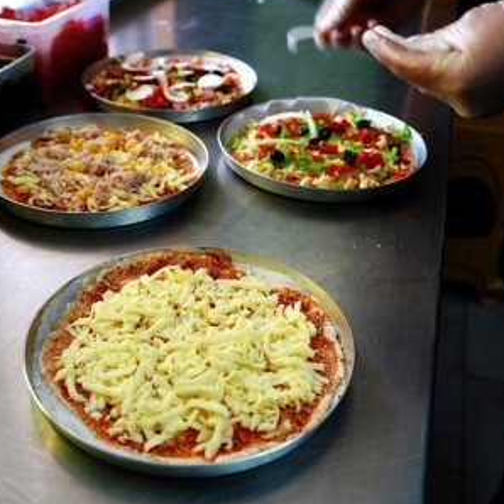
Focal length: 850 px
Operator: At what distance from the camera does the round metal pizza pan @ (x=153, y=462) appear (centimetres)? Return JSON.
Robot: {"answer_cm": 60.0}
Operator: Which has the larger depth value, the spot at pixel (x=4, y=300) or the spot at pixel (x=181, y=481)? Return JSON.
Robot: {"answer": "spot at pixel (x=4, y=300)"}
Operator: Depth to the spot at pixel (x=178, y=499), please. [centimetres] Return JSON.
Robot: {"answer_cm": 60.2}
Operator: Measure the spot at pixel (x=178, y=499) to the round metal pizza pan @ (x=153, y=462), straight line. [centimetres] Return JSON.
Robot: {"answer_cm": 3.2}
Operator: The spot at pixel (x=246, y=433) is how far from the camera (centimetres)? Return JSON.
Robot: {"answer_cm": 63.8}
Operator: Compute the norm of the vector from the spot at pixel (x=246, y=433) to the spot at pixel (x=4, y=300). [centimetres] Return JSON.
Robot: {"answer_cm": 28.7}
